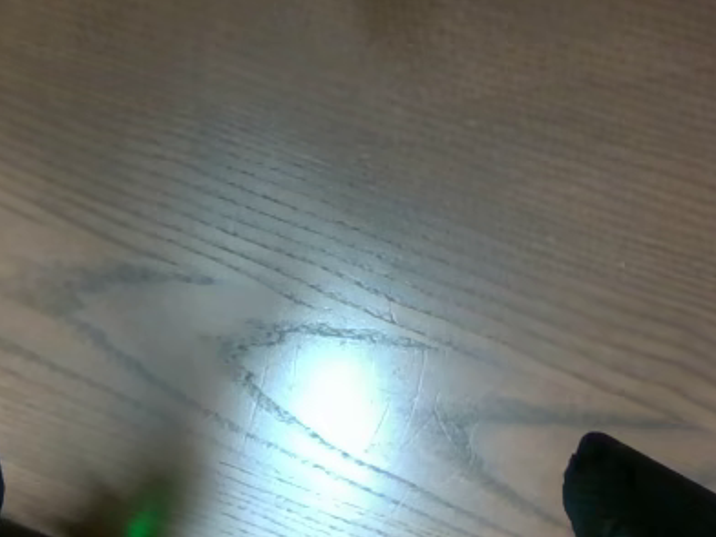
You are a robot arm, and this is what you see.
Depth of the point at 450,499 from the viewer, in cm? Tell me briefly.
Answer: From where the picture was taken, the point at 450,499 is about 30.6cm away.
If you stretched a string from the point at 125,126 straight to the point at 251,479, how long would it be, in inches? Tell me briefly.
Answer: The vector from the point at 125,126 to the point at 251,479 has a length of 7.5in.
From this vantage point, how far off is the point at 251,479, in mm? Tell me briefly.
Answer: From the viewpoint of this photo, the point at 251,479 is 312mm away.
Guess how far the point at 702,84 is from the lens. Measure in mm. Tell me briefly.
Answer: The point at 702,84 sits 240mm from the camera.
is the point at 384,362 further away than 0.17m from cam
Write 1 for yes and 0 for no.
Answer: 1
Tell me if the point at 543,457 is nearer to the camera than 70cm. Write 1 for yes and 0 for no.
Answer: 1
